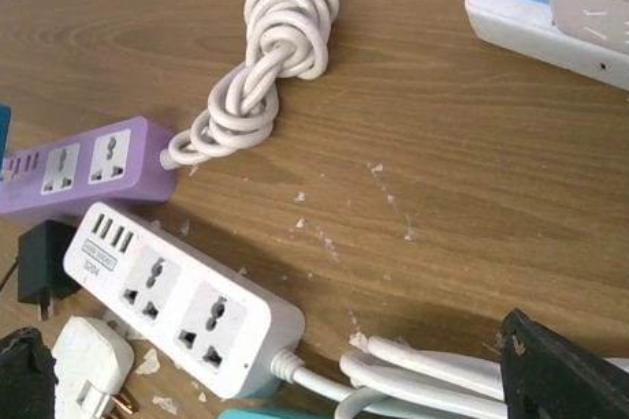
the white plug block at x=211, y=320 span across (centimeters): 5
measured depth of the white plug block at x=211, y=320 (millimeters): 262
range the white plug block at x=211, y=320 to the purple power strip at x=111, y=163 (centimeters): 13
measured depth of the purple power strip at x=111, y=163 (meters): 0.34
